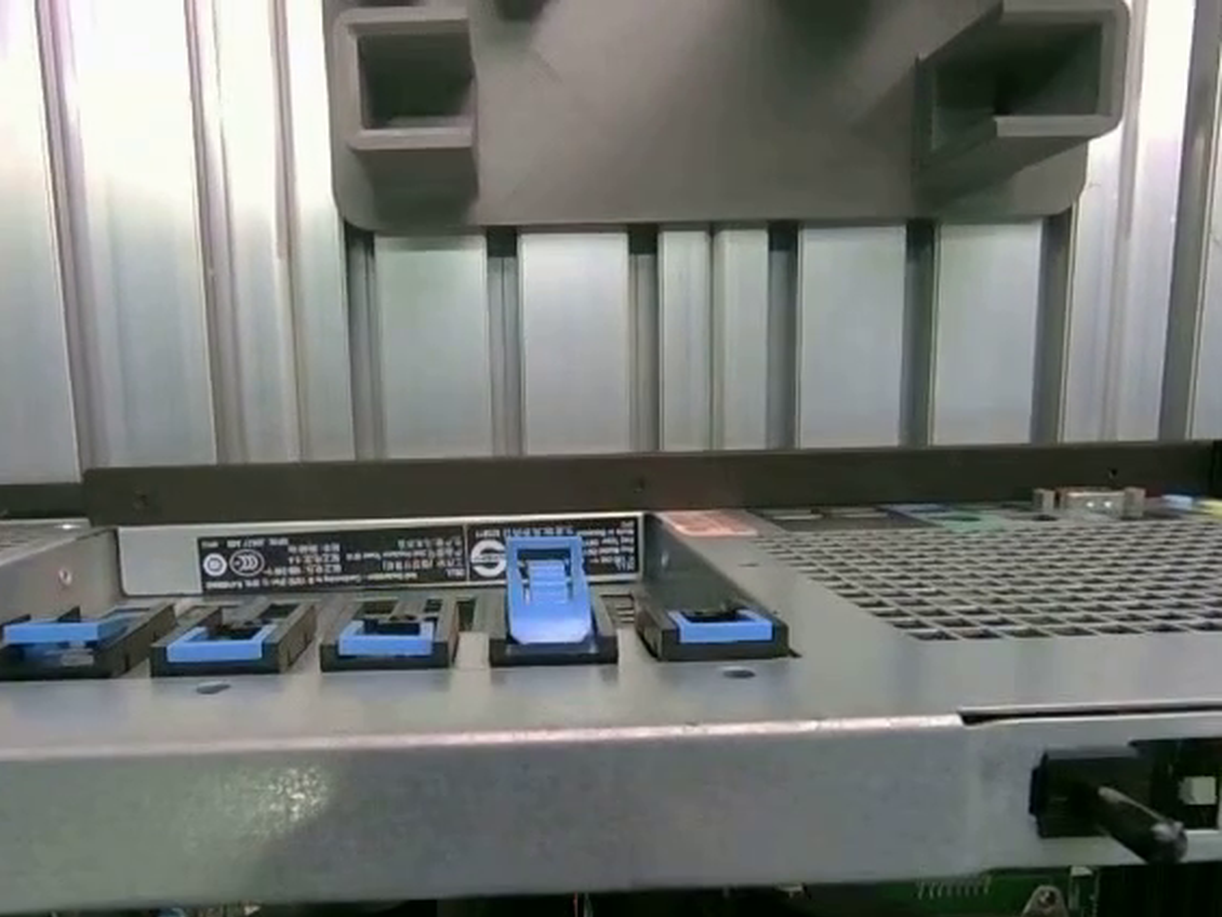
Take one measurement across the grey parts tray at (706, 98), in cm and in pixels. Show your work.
Physical span ≈ 18.1 cm
Edge pixels: (331, 115), (1119, 115)
Apparent span = 1119 − 331 = 788 px
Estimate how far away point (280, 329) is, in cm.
23.8
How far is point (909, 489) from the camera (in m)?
0.234
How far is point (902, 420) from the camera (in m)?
0.248
